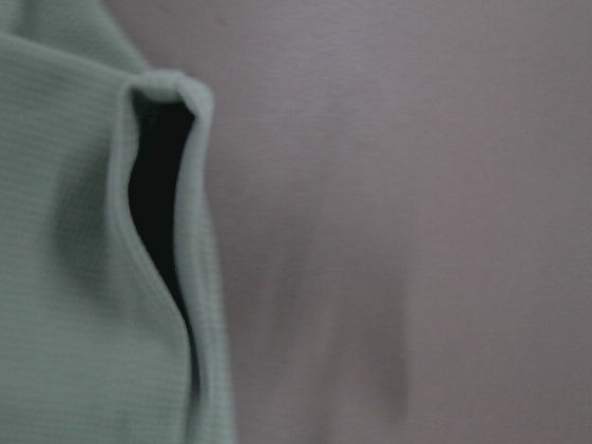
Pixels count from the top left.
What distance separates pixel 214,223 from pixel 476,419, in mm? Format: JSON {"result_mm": 125}
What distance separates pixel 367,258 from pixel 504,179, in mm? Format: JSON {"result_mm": 71}
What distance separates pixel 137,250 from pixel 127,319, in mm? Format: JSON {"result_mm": 21}
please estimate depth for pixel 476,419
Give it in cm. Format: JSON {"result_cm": 18.7}
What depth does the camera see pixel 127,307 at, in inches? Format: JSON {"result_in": 5.8}
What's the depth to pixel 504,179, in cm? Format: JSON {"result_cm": 19.8}
